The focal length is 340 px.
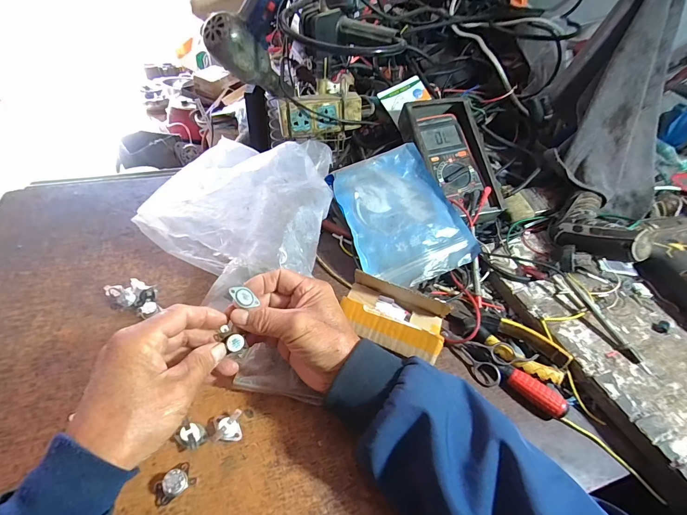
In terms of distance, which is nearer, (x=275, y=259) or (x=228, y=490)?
(x=228, y=490)

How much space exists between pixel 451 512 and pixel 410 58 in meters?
0.74

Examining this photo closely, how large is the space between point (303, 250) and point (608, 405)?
37.0cm

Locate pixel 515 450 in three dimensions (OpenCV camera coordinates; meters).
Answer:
(0.127, 0.143, 0.249)

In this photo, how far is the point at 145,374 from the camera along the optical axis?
239 millimetres

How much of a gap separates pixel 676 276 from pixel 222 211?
1.901 feet

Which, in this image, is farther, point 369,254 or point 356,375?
point 369,254

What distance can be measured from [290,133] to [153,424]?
455mm

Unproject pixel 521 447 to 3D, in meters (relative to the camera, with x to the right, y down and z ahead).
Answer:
(0.133, 0.142, 0.253)

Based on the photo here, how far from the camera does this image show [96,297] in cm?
40.7

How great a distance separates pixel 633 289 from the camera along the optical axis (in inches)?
18.29

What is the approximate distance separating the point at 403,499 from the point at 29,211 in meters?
0.62

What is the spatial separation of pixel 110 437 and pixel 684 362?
1.846 ft

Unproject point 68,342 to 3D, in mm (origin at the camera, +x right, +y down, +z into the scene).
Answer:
(-296, 92, 363)

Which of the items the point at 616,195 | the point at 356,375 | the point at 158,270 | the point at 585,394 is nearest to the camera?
the point at 356,375

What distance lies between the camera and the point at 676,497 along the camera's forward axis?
0.968 ft

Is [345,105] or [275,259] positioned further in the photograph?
[345,105]

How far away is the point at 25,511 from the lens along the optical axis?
0.19 metres

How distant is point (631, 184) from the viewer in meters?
0.56

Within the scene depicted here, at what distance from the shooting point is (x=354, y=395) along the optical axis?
27.8 cm

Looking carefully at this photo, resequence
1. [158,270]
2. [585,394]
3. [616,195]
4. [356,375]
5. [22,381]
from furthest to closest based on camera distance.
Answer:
[616,195]
[158,270]
[585,394]
[22,381]
[356,375]

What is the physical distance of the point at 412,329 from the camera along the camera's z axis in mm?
334

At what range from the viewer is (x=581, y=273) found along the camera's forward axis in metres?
0.48
